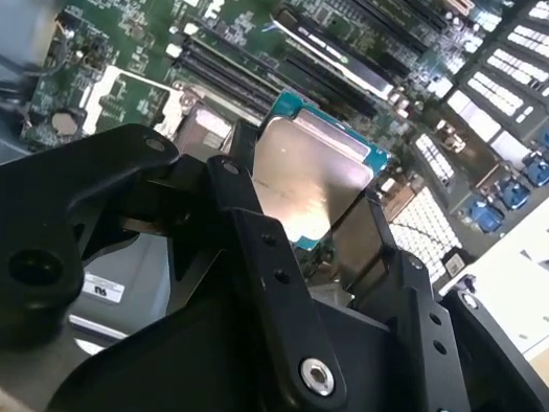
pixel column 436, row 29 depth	301mm.
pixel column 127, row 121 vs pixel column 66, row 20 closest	Pixel column 66, row 20.
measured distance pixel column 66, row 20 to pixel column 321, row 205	264mm.
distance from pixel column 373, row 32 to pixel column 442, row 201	138mm.
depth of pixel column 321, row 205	150mm.
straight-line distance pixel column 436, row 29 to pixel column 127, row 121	260mm.
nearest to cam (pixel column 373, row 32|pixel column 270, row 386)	Pixel column 270, row 386.
